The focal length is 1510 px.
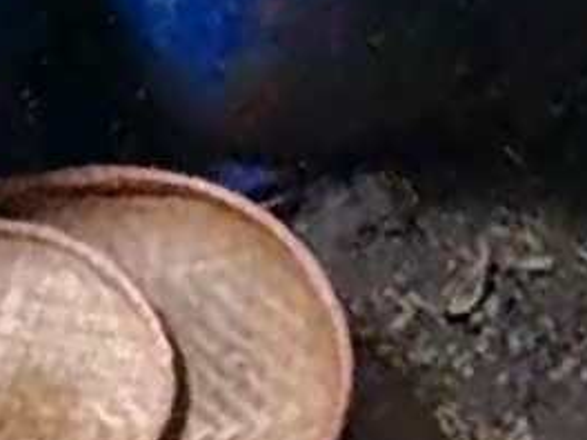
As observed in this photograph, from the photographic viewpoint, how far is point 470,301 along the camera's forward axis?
1.750 metres

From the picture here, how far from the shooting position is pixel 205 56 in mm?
1756

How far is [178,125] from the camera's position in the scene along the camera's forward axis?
1803mm

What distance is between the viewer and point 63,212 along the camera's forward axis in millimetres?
1644

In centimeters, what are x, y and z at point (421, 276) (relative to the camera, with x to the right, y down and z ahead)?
(14.8, 6.6, 176.8)

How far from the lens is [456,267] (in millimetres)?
1780

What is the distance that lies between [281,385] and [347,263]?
329 millimetres

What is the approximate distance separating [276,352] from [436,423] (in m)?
0.250

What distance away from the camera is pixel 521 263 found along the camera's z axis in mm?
1788

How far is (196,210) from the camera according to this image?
1.643m

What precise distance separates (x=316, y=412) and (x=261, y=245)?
0.265 m

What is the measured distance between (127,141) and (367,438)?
45.5 cm

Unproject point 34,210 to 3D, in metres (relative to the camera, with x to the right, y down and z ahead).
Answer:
(-0.284, -0.011, 1.639)

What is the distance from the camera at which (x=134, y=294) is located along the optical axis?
154.4 centimetres

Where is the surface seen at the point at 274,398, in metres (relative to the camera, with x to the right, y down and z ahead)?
(-0.018, 0.172, 1.451)

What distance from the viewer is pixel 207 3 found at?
5.632ft

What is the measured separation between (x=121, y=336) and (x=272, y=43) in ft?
1.451
